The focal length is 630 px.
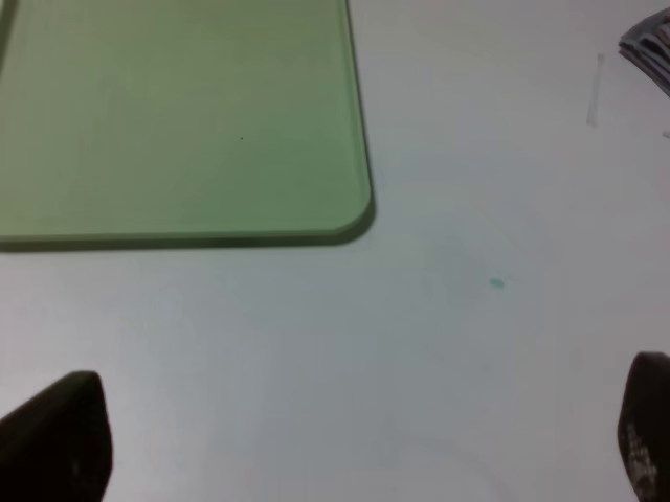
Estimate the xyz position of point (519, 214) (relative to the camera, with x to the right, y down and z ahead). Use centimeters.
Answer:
(13.0, -2.3, 44.7)

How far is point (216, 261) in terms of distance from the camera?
407mm

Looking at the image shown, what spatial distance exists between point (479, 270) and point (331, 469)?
0.162 m

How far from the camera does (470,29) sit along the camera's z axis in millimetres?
547

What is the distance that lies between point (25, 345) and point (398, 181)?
26.0 cm

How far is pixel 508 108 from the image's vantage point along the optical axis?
19.74 inches

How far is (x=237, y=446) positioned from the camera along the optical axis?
348mm

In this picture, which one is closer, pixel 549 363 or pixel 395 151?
pixel 549 363

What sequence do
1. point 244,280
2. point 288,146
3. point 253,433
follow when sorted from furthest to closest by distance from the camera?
point 288,146 > point 244,280 > point 253,433

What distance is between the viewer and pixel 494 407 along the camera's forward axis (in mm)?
372

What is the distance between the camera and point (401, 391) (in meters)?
0.372

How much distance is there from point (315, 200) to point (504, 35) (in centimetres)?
24.4

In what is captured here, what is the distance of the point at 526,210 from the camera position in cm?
45.0

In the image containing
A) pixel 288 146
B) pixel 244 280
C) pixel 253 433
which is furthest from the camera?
pixel 288 146

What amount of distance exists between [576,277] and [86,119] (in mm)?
355

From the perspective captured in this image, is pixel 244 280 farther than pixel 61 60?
No

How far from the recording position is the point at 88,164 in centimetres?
43.4

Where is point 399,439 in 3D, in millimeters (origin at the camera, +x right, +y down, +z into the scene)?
(36, 107, 357)

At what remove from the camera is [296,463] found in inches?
13.60

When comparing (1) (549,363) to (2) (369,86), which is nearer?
(1) (549,363)

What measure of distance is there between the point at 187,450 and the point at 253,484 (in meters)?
0.040

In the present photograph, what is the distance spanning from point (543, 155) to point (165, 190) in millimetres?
276

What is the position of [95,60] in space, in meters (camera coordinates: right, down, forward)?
(-0.180, -0.142, 0.486)
